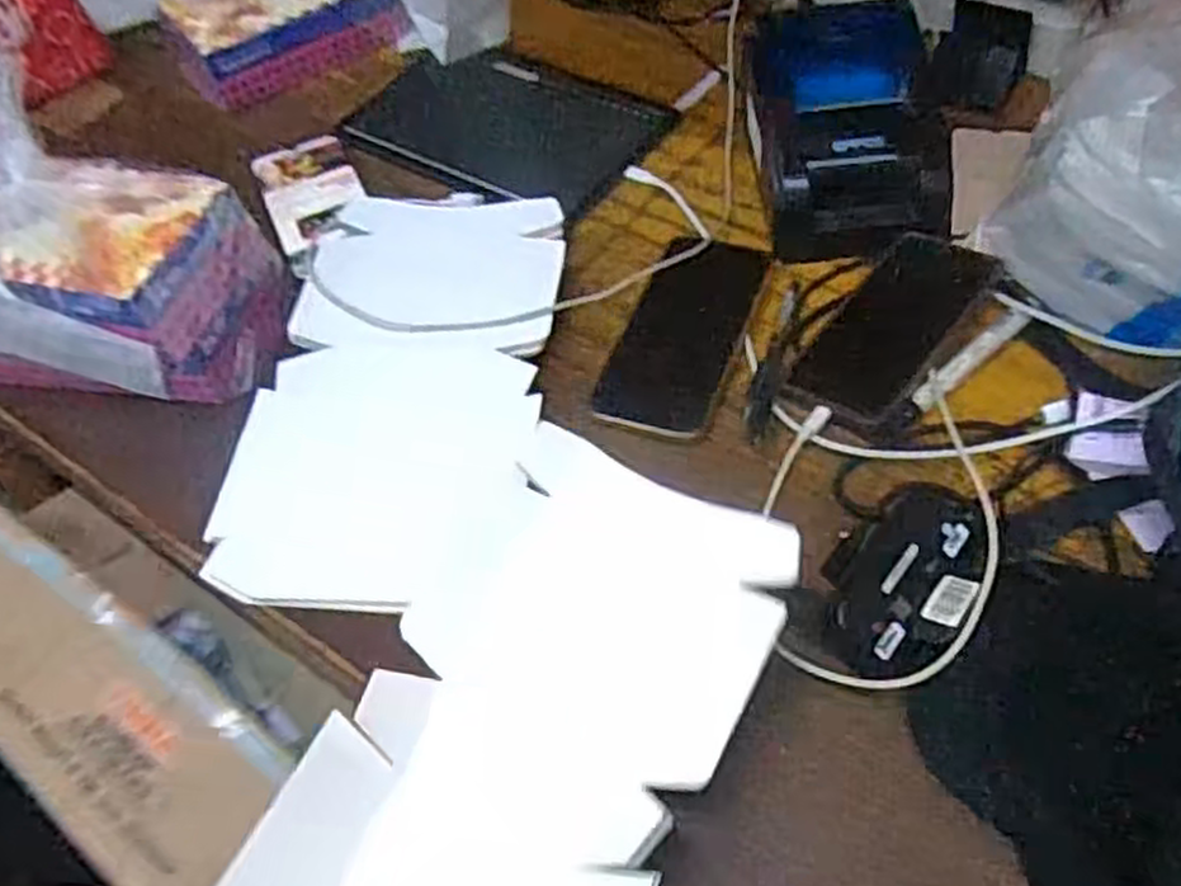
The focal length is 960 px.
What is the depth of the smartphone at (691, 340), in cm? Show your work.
Edge pixels: (714, 243), (642, 432)
True size parallel to the image plane ≈ 13.7 cm
Size in pixels = √((714 - 642)² + (432 - 243)²) = 202 px
Distance = focal length × true size / size in pixels = 960 × 13.7 / 202 = 65.1 cm
